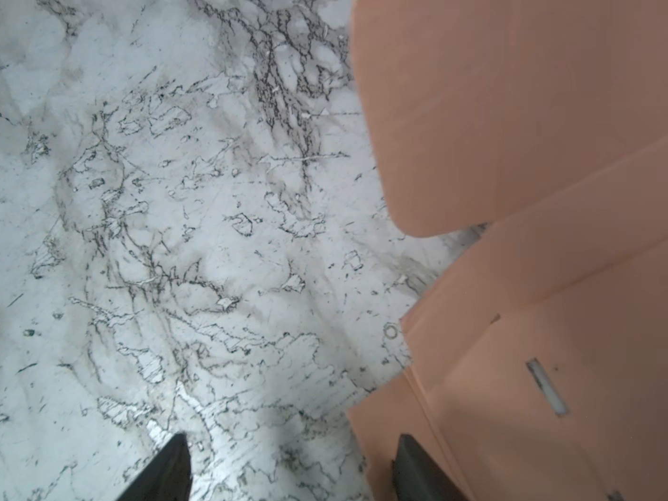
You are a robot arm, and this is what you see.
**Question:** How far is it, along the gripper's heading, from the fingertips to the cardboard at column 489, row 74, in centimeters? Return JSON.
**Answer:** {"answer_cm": 2.3}

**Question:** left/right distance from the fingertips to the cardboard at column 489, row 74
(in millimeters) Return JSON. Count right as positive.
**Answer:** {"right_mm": 44}

